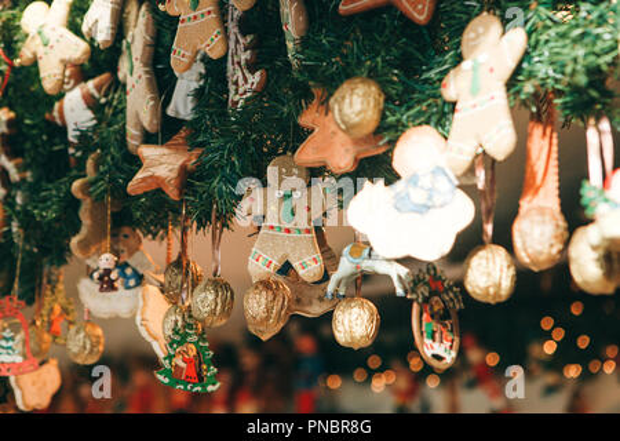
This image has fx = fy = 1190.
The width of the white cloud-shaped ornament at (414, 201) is 3.3 inches.
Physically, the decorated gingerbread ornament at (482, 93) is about 3.9 inches in length.
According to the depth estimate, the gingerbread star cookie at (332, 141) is 31.7 inches from the camera.
